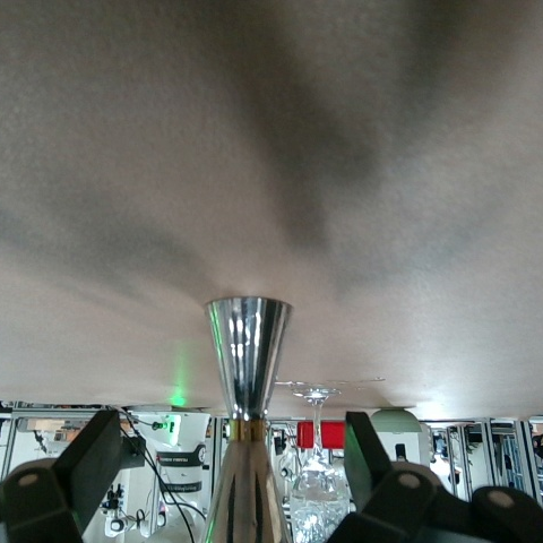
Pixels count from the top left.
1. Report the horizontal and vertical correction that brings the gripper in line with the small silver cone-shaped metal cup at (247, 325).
right: 0.5cm / up: 4.0cm
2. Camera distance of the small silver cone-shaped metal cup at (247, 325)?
18.3cm
